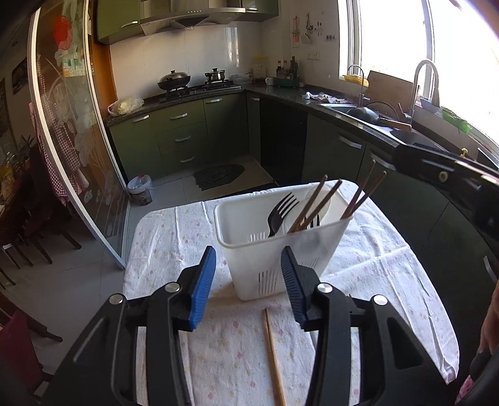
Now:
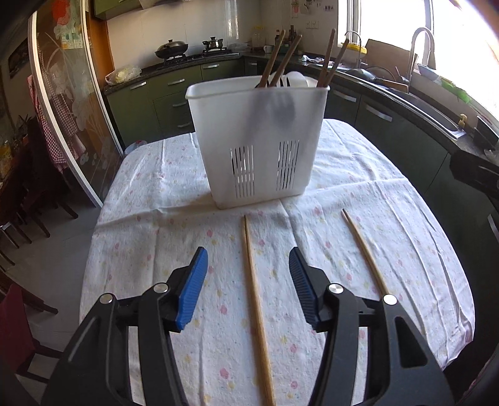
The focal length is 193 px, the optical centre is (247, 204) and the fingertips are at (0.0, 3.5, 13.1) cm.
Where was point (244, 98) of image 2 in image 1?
[277, 243]
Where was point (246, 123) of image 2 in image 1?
[275, 256]
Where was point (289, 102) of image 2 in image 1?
[316, 237]
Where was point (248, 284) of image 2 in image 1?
[270, 365]
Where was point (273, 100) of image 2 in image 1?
[303, 238]
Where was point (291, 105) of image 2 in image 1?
[317, 238]
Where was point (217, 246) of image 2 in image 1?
[243, 335]
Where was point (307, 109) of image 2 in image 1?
[331, 236]
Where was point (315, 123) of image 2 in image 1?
[336, 241]
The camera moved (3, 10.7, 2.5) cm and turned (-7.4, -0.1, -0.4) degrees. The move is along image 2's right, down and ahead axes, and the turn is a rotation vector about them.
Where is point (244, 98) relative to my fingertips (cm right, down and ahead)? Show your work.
In image 1: (277, 243)
Lens distortion: too large to triangulate
Depth by eye ≈ 15.3 cm
Right of the camera ≈ -0.3 cm
Down from the camera ≈ -9.4 cm
From the fingertips = (right, down, depth) − fingertips = (-0.3, -9.4, 15.3) − (0.0, 3.5, 13.1) = (-0.3, -12.9, 2.2) cm
Would the fingertips close on that exact spot? no
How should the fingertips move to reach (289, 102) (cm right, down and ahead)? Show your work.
In image 1: (316, 237)
Lens distortion: too large to triangulate
Depth by eye ≈ 16.4 cm
Right of the camera ≈ 4.0 cm
Down from the camera ≈ -9.8 cm
From the fingertips = (right, down, depth) − fingertips = (4.0, -9.8, 16.4) − (0.0, 3.5, 13.1) = (4.0, -13.3, 3.3) cm
Would the fingertips close on that exact spot? no
